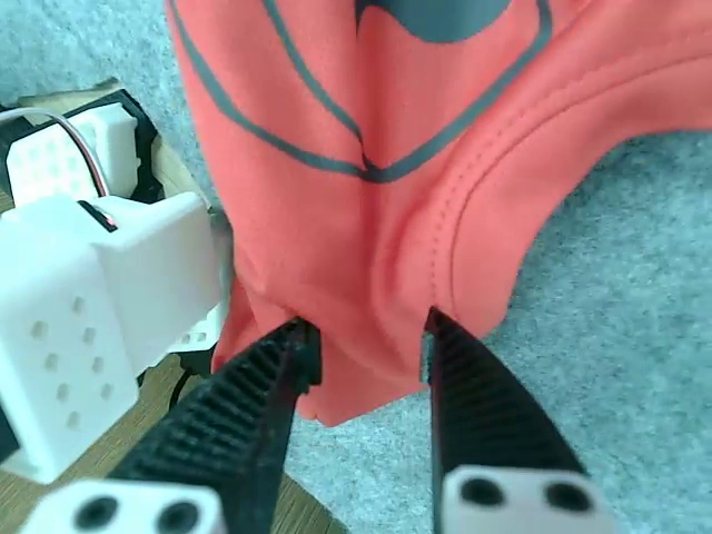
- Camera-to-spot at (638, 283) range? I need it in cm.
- It's 15.0 cm away.
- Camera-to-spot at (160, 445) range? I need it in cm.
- It's 8.9 cm away.
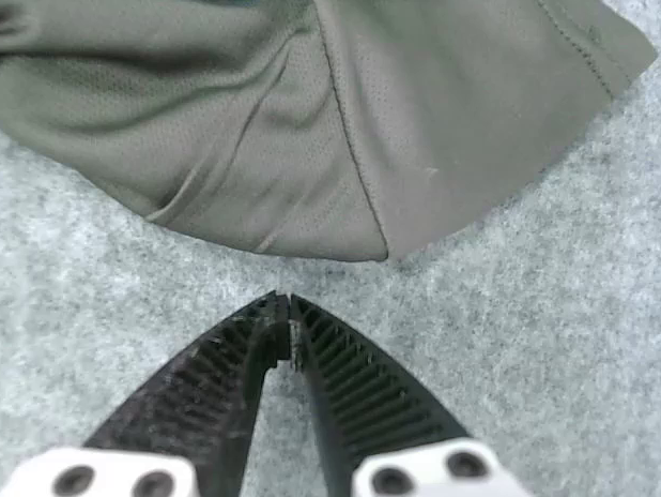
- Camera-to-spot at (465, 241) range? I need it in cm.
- It's 15.0 cm away.
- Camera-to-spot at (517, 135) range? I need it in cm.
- It's 15.0 cm away.
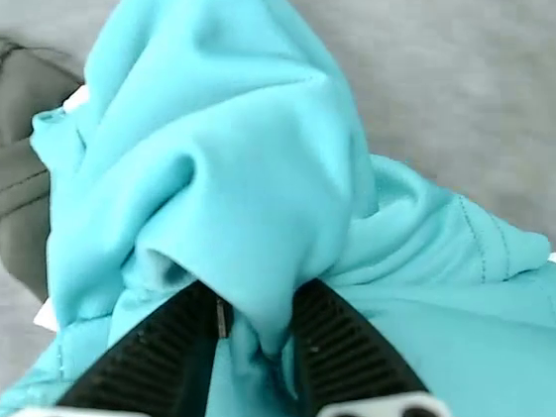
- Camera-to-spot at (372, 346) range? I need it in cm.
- It's 9.4 cm away.
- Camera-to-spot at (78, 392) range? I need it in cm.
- It's 8.1 cm away.
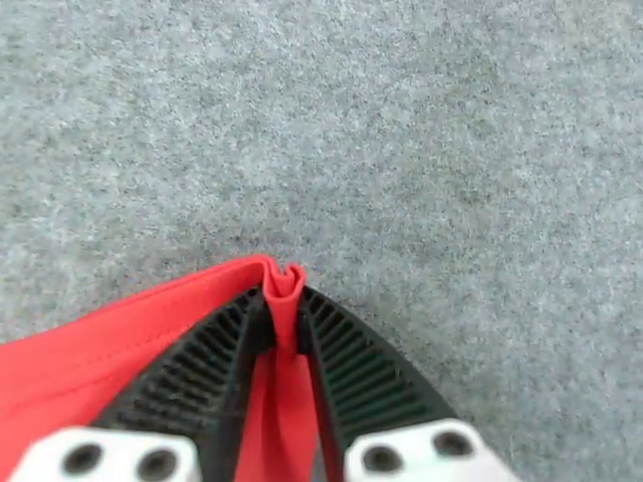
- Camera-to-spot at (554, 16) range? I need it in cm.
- It's 20.1 cm away.
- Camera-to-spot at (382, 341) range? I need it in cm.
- It's 10.7 cm away.
